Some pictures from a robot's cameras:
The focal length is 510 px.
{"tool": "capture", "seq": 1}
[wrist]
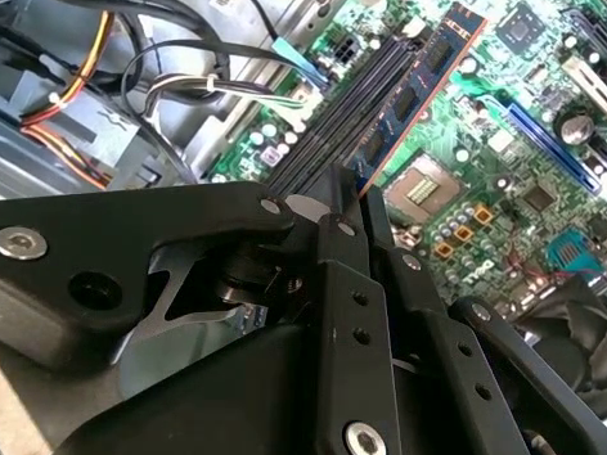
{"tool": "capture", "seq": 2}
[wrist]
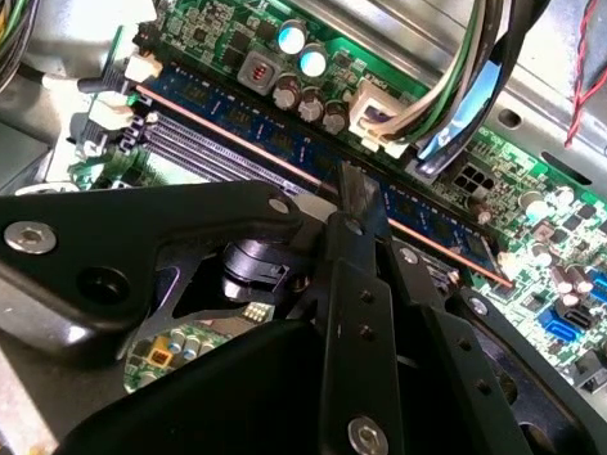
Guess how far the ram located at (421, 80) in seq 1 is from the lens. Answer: 15.2 cm.
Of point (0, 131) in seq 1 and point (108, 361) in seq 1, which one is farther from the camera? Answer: The farther one is point (0, 131) in seq 1.
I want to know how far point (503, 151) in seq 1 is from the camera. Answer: I'd estimate 32.3 cm.
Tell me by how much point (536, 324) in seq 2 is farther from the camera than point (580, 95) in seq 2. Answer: That's about 4.5 cm.
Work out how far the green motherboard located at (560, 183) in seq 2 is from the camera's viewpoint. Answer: About 18.4 cm.
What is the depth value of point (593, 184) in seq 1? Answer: It's 32.9 cm away.
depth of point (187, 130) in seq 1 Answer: Around 33.6 cm.
